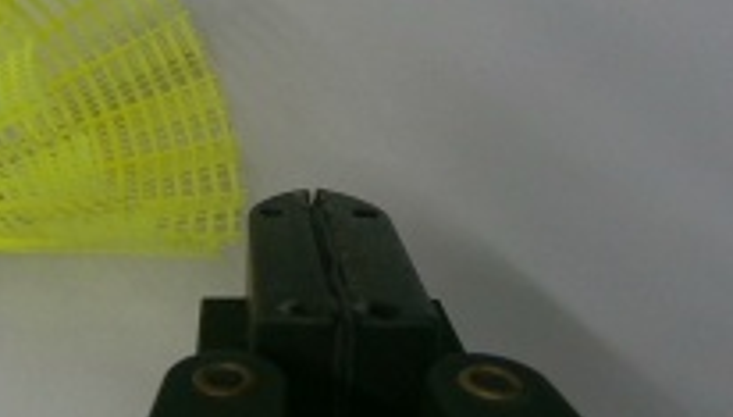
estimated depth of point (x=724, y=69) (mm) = 142
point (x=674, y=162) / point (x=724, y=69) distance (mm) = 20
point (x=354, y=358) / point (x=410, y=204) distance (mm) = 60
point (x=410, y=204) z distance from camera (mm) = 134
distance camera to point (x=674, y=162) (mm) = 136
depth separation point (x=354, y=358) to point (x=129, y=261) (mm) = 55
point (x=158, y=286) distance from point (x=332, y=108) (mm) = 44
